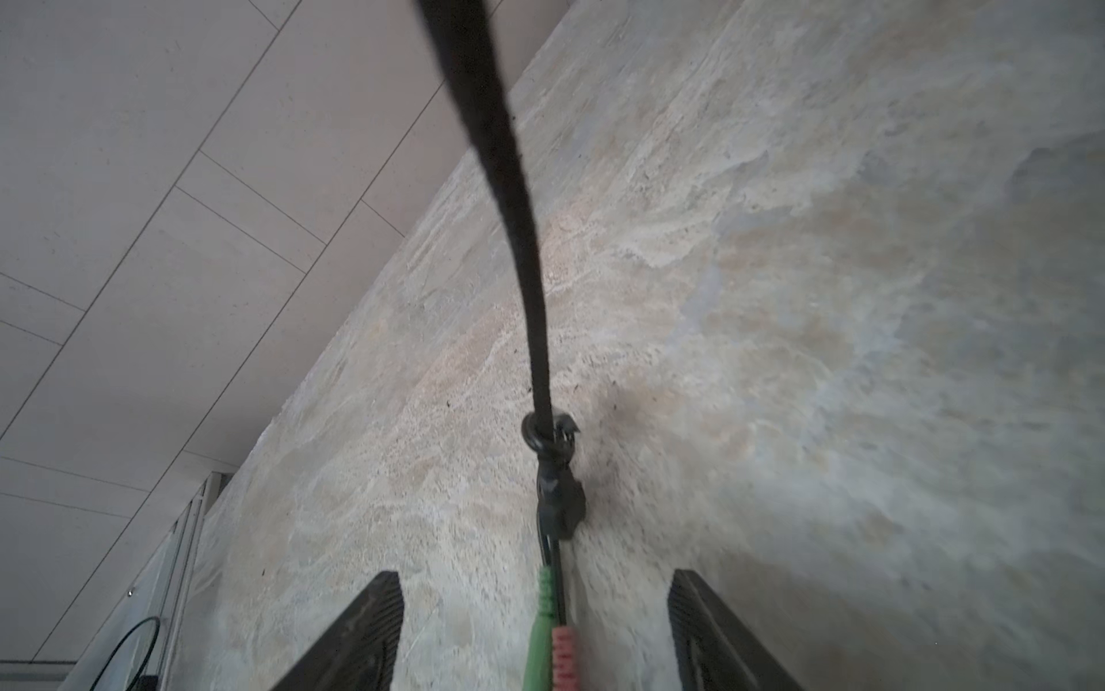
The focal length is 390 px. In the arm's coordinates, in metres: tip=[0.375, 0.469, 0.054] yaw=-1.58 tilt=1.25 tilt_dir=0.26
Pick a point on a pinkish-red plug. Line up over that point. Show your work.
Pinkish-red plug: at (563, 658)
Where the gripper would land: (595, 614)
Offset right in the image ≈ -0.007 m
Offset up in the image ≈ -0.010 m
Image right, in the arm's axes = (cos(yaw), sin(yaw)) = (cos(-1.58), sin(-1.58)) = (-0.009, -1.000)
Image up, in the arm's axes = (-sin(yaw), cos(yaw)) = (1.000, -0.009)
Move = offset right · image right + offset up · image up = -0.007 · (-0.009, -1.000) + (-0.010) · (1.000, -0.009) = (-0.010, 0.007) m
Goal = tip + move = (0.375, 0.469) + (-0.010, 0.007) = (0.365, 0.476) m
Distance to move = √((-0.010)² + 0.007²) = 0.012 m
Lined up before the move (within 0.02 m)? 0.012 < 0.02, so yes
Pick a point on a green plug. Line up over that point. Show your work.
Green plug: at (541, 628)
Where the gripper would land: (595, 614)
Offset right in the image ≈ -0.014 m
Offset up in the image ≈ -0.003 m
Image right, in the arm's axes = (cos(yaw), sin(yaw)) = (cos(-1.58), sin(-1.58)) = (-0.009, -1.000)
Image up, in the arm's axes = (-sin(yaw), cos(yaw)) = (1.000, -0.009)
Move = offset right · image right + offset up · image up = -0.014 · (-0.009, -1.000) + (-0.003) · (1.000, -0.009) = (-0.003, 0.014) m
Goal = tip + move = (0.375, 0.469) + (-0.003, 0.014) = (0.372, 0.483) m
Distance to move = √((-0.003)² + 0.014²) = 0.014 m
Lined up before the move (within 0.02 m)? 0.014 < 0.02, so yes
